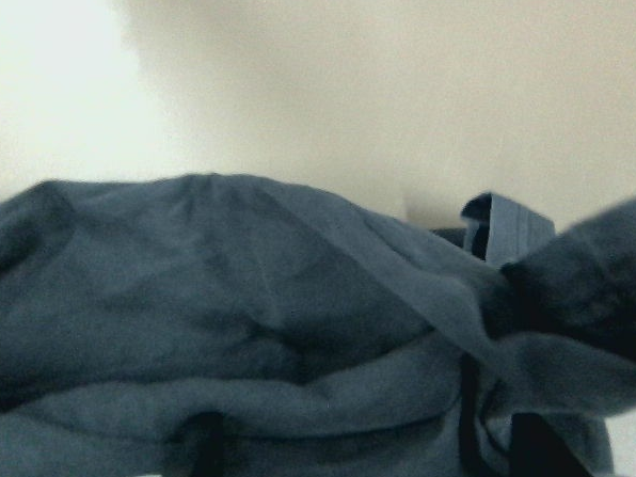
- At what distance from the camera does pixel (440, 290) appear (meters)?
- approx. 0.218 m
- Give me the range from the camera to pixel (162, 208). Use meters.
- approx. 0.273 m
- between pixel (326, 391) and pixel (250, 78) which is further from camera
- pixel (250, 78)
